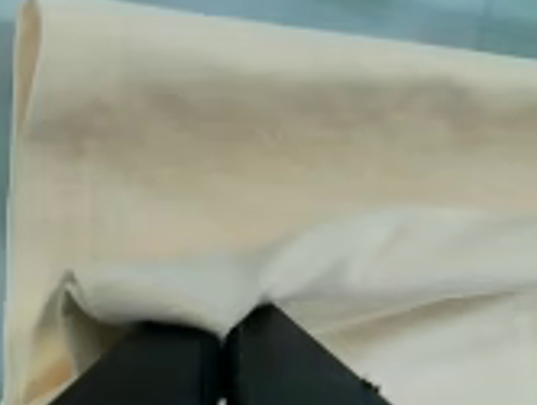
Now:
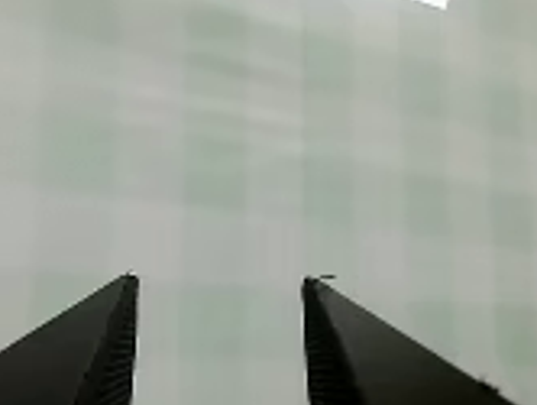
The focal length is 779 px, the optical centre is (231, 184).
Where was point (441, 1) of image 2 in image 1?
out of view
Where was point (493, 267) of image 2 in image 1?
out of view
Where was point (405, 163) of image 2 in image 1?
out of view
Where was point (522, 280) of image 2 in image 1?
out of view
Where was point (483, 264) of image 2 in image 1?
out of view
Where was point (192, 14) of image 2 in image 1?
out of view
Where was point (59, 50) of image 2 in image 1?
out of view
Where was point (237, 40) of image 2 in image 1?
out of view
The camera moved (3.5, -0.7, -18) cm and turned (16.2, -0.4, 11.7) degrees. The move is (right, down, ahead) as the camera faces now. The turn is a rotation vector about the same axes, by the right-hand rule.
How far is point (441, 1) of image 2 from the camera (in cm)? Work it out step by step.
In image 1: out of view, so can't triangulate
Estimated depth: about 52.8 cm
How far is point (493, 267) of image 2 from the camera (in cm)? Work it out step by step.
In image 1: out of view, so can't triangulate
Estimated depth: about 50.9 cm
